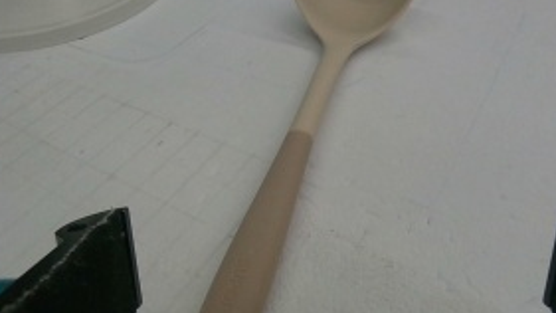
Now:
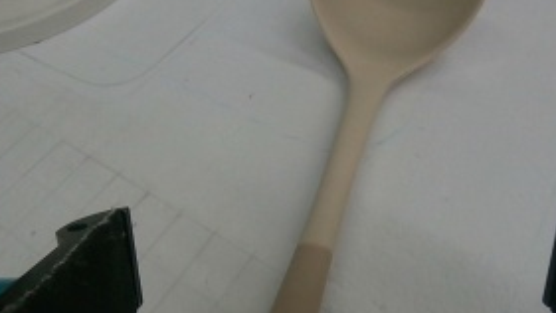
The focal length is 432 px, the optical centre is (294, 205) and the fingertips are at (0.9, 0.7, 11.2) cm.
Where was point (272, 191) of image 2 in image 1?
[266, 116]
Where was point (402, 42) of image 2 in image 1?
[362, 21]
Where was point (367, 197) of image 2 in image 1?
[337, 117]
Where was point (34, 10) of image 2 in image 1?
[79, 14]
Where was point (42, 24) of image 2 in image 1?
[84, 24]
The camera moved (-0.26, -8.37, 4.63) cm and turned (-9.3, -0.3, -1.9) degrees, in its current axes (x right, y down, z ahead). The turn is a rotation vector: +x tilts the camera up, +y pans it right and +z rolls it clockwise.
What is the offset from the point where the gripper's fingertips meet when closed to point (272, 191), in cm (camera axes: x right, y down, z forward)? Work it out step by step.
In image 1: (266, 116)
Lens distortion: small
Corrected for the turn = (266, 116) rotated by (9.3, 0.3, 1.9) degrees = (271, 39)
Disparity in y = 39 - 191 = -152 px
Pixels from centre = 39 - 205 = -166 px
Depth = (focal length * move down - pixels from centre * move ahead) / disparity = (432 * (-8.37) - (-166) * 4.63) / (-152) = (-3615.84 - (-768.58)) / (-152) = -2847.26 / (-152) = 18.7 cm
Right of the camera = (x - centre x) * depth / focal length = (272 - 294) * 18.7 / 432 = -1.0 cm
Down from the camera = (y - centre y) * depth / focal length = (191 - 205) * 18.7 / 432 = -0.6 cm
Offset = (right, down, depth) - fingertips = (-1.0, -0.6, 18.7) - (0.9, 0.7, 11.2) = (-1.9, -1.3, 7.5) cm
Between the fingers? no
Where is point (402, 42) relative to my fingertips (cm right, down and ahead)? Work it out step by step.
In image 1: (362, 21)
Lens distortion: small
Corrected for the turn = (362, 21) rotated by (9.3, 0.3, 1.9) degrees = (378, -66)
Disparity in y = -66 - 42 = -108 px
Pixels from centre = -66 - 205 = -271 px
Depth = (focal length * move down - pixels from centre * move ahead) / disparity = (432 * (-8.37) - (-271) * 4.63) / (-108) = (-3615.84 - (-1254.73)) / (-108) = -2361.11 / (-108) = 21.9 cm
Right of the camera = (x - centre x) * depth / focal length = (402 - 294) * 21.9 / 432 = 5.5 cm
Down from the camera = (y - centre y) * depth / focal length = (42 - 205) * 21.9 / 432 = -8.3 cm
Offset = (right, down, depth) - fingertips = (5.5, -8.3, 21.9) - (0.9, 0.7, 11.2) = (4.6, -9.0, 10.7) cm
Between the fingers? no
